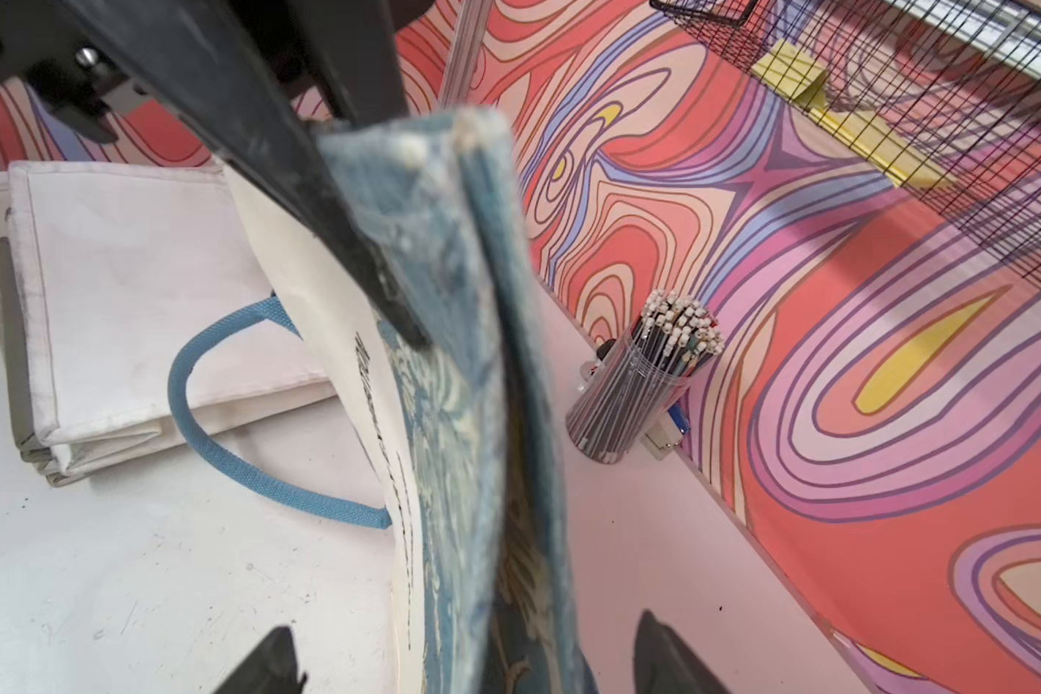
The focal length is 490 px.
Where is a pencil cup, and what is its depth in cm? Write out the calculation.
Location: (632, 389)
Opposite edges: (591, 380), (649, 424)
Apparent span = sqrt((649 - 591)**2 + (424 - 380)**2) = 73 px
Real span ~ 7.6 cm
Distance = focal length * real span / apparent span = 490 * 7.6 / 73 = 51.0 cm
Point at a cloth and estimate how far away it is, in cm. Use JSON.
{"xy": [129, 250], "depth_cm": 48.8}
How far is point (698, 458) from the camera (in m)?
0.648
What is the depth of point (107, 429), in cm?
37.0
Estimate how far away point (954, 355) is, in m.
0.437
